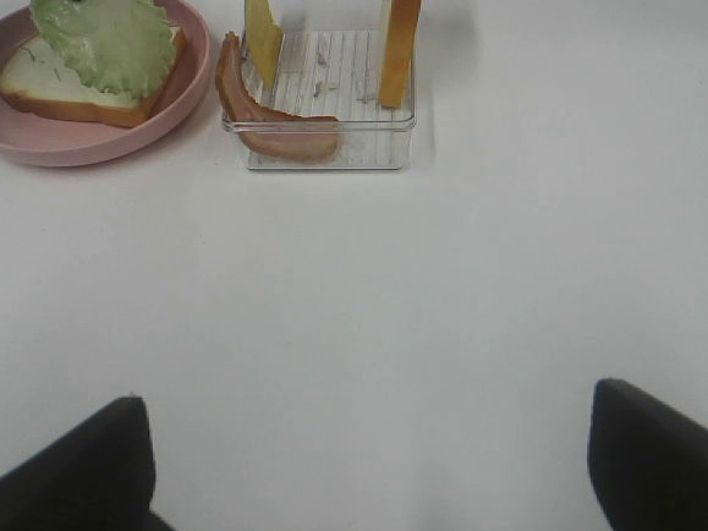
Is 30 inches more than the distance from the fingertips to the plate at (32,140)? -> Yes
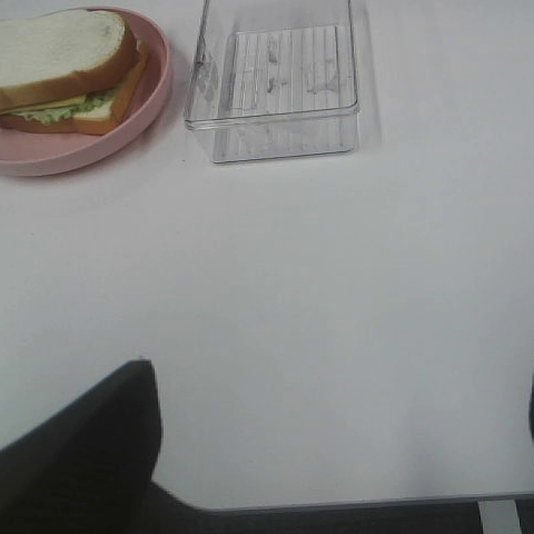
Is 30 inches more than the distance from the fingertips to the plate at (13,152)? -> Yes
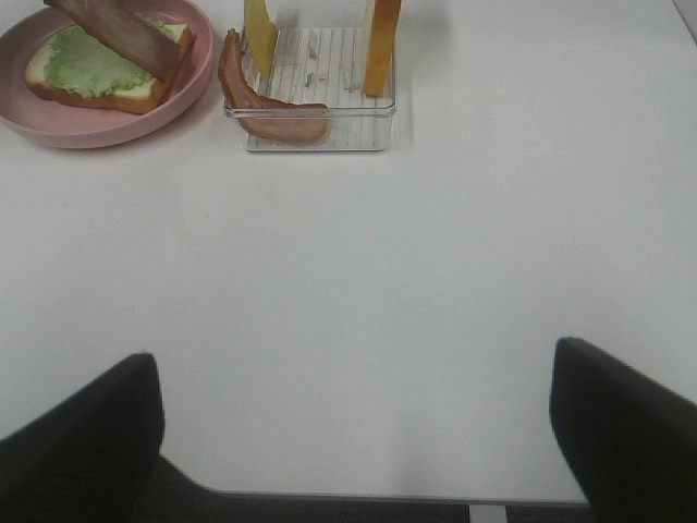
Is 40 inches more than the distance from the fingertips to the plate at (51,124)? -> Yes
